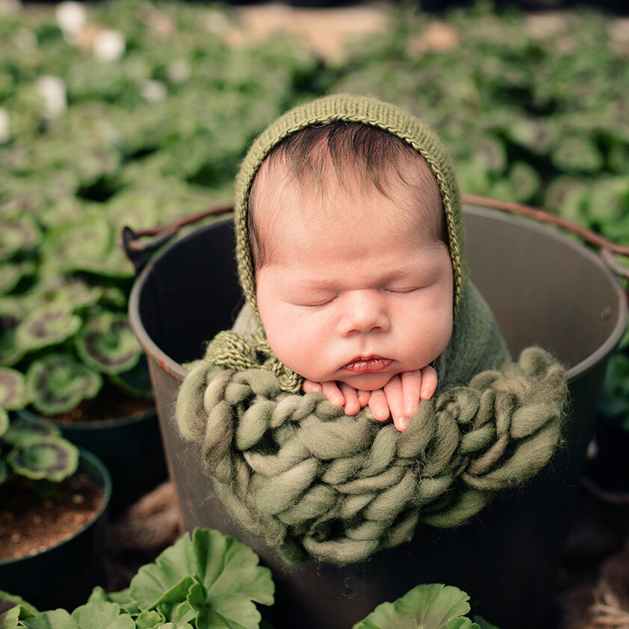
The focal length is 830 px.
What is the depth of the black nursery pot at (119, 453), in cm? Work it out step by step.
Endpoints: (61, 423), (116, 518)
True size ~ 25.7 cm
Size in the image = sqrt((116 - 61)**2 + (518 - 423)**2) = 110 px
Depth = focal length * true size / size in the image = 830 * 25.7 / 110 = 193.9 cm
